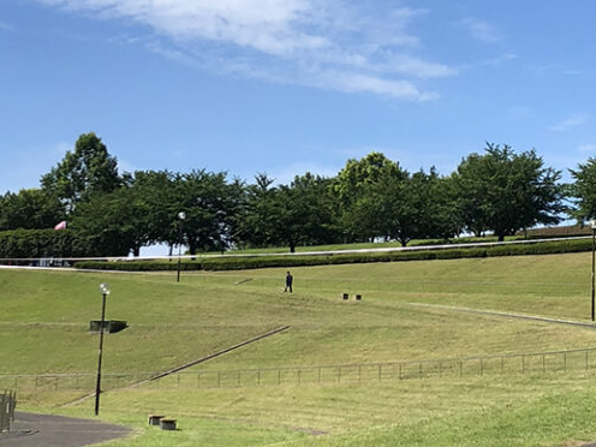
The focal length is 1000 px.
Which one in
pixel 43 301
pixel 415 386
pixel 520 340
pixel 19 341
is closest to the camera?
pixel 415 386

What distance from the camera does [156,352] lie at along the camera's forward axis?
2358 inches

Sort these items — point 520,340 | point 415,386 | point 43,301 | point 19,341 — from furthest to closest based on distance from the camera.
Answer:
1. point 43,301
2. point 19,341
3. point 520,340
4. point 415,386

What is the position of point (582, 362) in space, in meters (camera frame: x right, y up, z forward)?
(12.24, -5.98, 42.50)

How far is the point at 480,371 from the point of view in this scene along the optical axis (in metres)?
43.9

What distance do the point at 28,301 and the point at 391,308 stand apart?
1150 inches

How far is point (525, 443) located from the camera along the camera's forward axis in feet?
64.9

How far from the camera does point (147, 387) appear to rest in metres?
51.7

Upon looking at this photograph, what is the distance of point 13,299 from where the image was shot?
259 feet

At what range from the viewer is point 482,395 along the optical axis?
3815 cm

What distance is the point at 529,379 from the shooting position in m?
40.2

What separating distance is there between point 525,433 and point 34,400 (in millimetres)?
34236

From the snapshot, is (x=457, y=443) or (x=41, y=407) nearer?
(x=457, y=443)

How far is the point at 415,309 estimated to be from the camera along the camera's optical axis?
65.1m

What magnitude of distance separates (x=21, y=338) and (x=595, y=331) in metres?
35.9

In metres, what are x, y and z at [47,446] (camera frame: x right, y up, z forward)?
(-7.65, -6.82, 31.74)

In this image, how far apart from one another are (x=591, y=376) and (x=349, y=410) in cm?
933

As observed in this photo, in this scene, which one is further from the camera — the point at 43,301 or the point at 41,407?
the point at 43,301

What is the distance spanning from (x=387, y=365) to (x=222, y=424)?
13137mm

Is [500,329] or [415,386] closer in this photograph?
[415,386]

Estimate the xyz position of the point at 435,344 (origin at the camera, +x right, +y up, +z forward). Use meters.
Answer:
(7.48, -6.54, 54.00)

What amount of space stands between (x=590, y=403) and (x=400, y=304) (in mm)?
43579

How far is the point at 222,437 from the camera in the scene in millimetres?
32935
